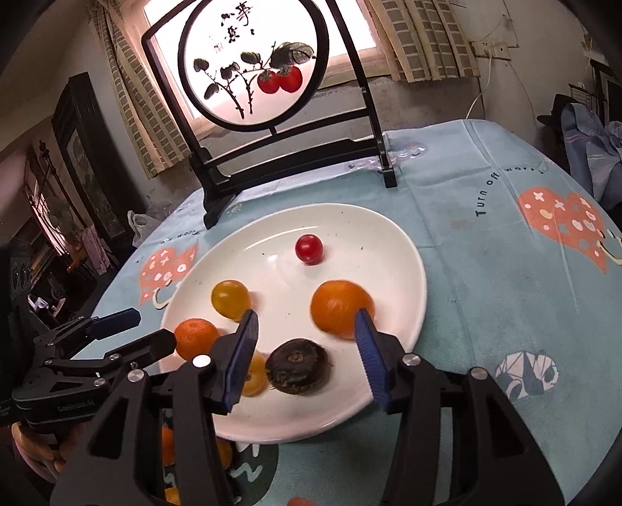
Pixel (299, 201) is at a depth of 14.8 inches.
Checking pixel (265, 159) against pixel (248, 304), the farther from the camera turns out to be pixel (265, 159).
The distance from the camera to pixel (142, 294) is 13.2 inches.
The z-distance from the camera to pixel (389, 214) is 10.8 inches.
Pixel (389, 214) and pixel (299, 201) sit about 6.1 inches from each other.
Seen from the camera, pixel (108, 241) lies at a depth of 55.2 inches.
The real-world distance between pixel (265, 159) and pixel (248, 304) is approximately 39.0 inches.
Pixel (324, 58) lies at roughly 9.9 inches from the camera.
